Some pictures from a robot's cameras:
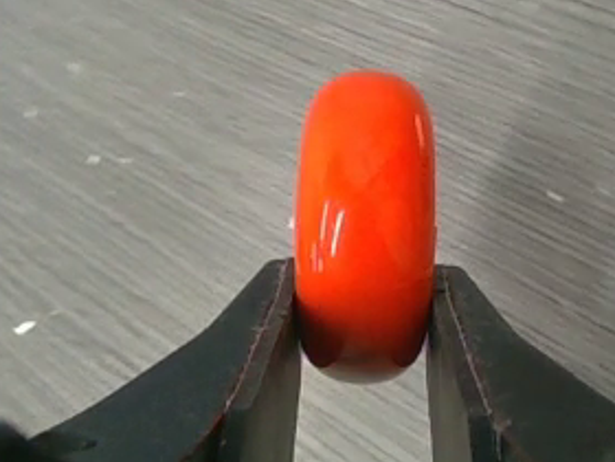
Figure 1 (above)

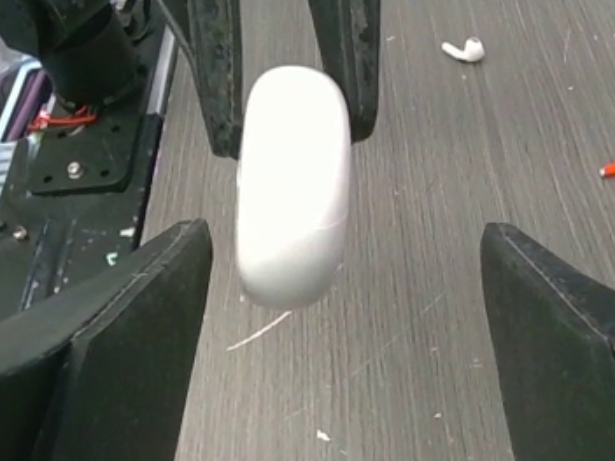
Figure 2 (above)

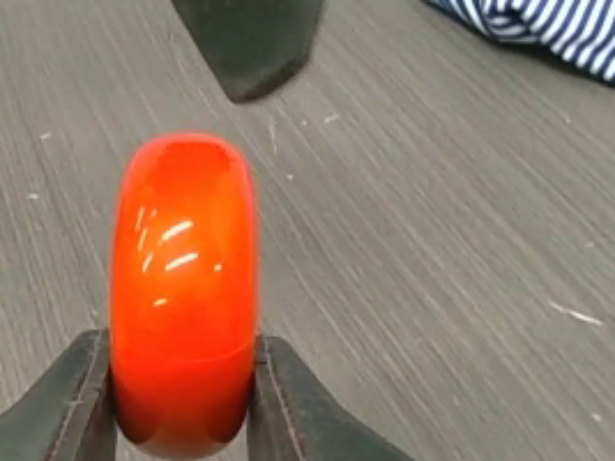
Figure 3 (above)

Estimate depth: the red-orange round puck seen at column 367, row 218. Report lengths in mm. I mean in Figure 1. 119
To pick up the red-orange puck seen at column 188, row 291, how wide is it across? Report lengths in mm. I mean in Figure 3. 21
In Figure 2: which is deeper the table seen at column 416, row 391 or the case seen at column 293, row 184 table
